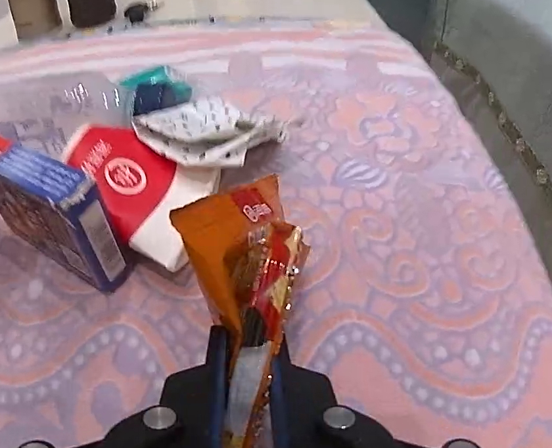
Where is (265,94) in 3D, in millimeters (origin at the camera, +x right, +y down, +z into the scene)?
(-7, -96, 291)

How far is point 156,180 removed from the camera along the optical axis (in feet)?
0.596

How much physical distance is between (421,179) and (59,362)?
0.699ft

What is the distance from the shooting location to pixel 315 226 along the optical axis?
0.201 meters

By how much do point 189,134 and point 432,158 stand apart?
0.494ft

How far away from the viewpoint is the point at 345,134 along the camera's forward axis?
257 mm

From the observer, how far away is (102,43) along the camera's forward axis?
39.2 cm

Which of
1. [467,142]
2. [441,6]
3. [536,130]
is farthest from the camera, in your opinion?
[441,6]

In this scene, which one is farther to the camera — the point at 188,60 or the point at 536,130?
the point at 536,130

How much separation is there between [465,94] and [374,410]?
0.905 m

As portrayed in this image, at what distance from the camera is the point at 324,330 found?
0.529ft

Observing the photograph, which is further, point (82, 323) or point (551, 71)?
point (551, 71)

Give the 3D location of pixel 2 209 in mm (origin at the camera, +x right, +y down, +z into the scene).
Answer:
(-143, -9, 179)

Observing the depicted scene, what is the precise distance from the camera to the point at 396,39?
395mm

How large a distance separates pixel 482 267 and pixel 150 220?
0.526 feet

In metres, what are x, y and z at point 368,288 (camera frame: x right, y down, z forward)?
(0.041, 0.028, 0.176)

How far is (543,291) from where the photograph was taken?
17.4cm

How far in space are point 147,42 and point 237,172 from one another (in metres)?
0.252

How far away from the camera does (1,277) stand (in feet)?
0.576

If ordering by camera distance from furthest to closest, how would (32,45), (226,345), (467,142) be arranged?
(32,45), (467,142), (226,345)

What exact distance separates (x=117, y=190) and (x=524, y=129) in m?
0.699

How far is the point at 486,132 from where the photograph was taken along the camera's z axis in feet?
2.485
